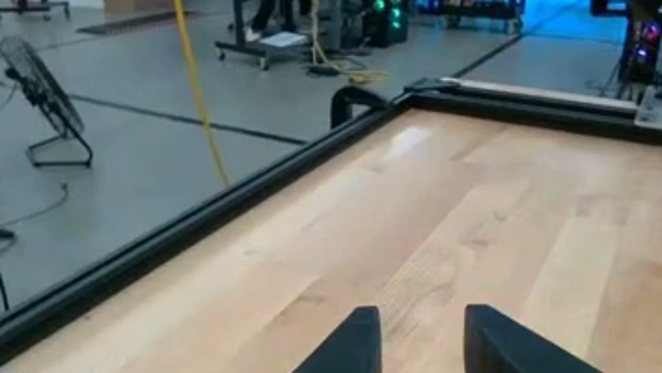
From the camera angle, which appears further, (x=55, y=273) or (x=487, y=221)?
(x=55, y=273)

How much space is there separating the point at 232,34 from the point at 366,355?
531.2 centimetres

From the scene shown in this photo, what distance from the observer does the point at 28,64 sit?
9.150ft

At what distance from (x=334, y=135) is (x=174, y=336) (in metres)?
0.344

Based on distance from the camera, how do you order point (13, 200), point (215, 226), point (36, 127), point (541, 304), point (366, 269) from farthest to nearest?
point (36, 127), point (13, 200), point (215, 226), point (366, 269), point (541, 304)

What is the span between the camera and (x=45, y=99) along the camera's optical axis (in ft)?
9.132

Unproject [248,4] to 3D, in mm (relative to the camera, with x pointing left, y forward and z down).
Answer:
(693, 5302, -1550)

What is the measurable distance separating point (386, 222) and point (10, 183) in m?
2.613

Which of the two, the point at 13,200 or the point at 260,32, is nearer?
the point at 13,200

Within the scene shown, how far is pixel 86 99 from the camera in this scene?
3.797 metres

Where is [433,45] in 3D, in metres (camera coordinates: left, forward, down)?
(-0.834, 4.902, -1.130)

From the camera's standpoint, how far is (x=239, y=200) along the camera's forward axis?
0.533 metres

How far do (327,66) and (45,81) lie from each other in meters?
2.197

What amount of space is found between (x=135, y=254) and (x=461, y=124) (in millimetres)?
449

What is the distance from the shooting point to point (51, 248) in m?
2.169

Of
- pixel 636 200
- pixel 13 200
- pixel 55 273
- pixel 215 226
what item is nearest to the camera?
pixel 215 226

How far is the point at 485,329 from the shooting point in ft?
0.299

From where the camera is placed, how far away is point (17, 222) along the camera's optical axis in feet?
7.724

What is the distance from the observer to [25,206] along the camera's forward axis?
2493 millimetres

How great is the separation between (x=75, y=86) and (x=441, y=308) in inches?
161.55

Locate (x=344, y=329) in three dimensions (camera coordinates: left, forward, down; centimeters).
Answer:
(-0.2, 9.5, 2.3)

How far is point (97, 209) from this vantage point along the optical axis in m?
2.447

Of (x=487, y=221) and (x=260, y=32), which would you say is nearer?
(x=487, y=221)
